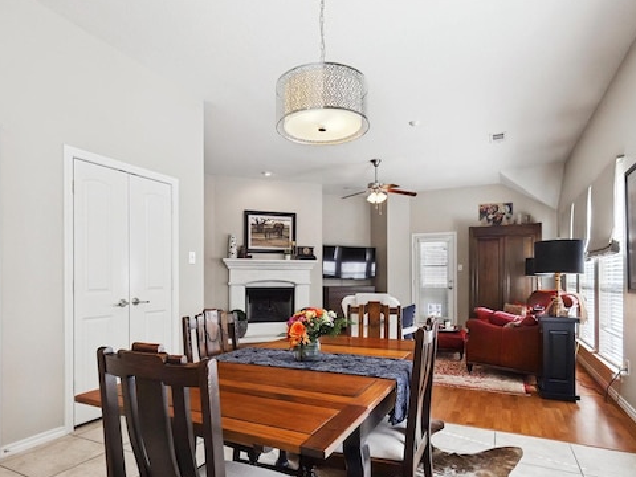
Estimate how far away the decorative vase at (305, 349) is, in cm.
198.8
